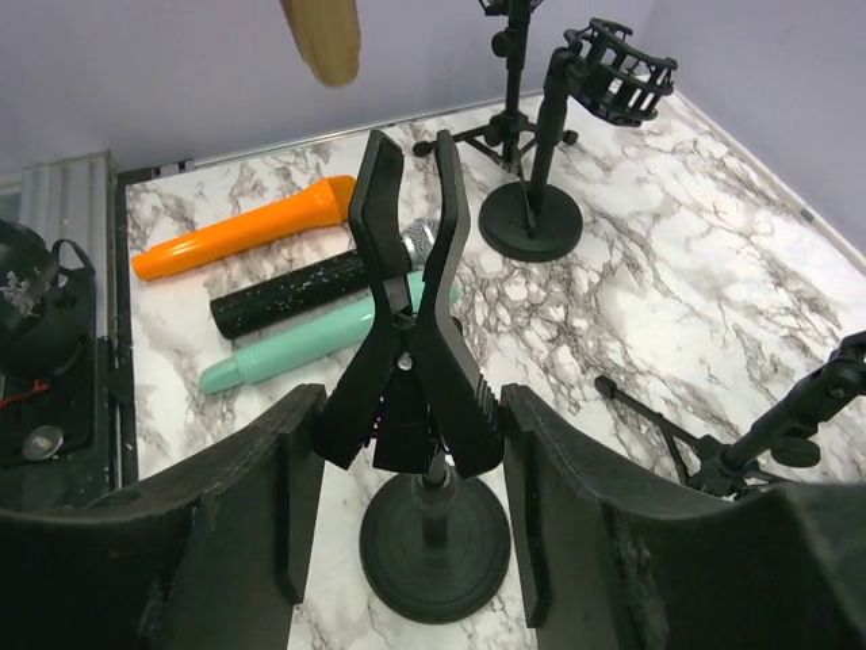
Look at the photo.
If a wipe transition reveals the image starting from the right edge, is the gripper revealed after or before the microphone near (265, 304)? Answer: before
Is the claim 'the shock-mount stand near (782, 432) is not on the right side of the photo' correct? Answer: no
